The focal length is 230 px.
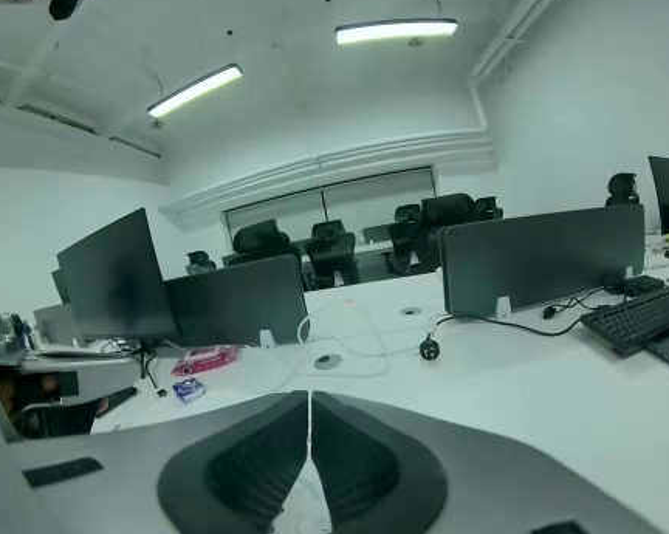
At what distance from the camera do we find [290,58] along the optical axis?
2378 millimetres

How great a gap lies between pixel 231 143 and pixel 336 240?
2492 millimetres

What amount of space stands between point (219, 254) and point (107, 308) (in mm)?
3466

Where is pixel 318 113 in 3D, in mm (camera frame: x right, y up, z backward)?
(-198, 2228, -3057)

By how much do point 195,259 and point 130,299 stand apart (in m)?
2.448

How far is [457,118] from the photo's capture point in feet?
9.515

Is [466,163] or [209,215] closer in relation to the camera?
[466,163]

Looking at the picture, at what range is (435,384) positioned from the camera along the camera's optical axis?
1.240ft

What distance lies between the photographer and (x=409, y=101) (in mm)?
2919

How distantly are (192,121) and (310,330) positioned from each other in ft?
13.546

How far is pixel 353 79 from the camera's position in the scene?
2897 millimetres

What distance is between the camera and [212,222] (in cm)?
368.2

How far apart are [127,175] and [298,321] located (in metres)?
3.994

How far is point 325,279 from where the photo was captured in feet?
8.151

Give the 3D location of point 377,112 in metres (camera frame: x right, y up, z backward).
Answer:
(0.638, 2.196, -2.997)

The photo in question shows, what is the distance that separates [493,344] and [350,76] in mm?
3810

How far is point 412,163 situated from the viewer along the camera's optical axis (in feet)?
11.019

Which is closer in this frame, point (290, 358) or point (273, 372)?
point (273, 372)

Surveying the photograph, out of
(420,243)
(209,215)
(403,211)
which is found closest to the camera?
(420,243)

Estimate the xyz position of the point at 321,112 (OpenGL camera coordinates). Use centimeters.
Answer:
(-15.2, 224.8, -305.1)

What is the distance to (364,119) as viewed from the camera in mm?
3035

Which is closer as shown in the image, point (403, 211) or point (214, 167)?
point (403, 211)

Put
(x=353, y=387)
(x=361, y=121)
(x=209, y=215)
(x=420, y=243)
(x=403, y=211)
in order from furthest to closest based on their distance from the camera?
(x=209, y=215) → (x=361, y=121) → (x=403, y=211) → (x=420, y=243) → (x=353, y=387)
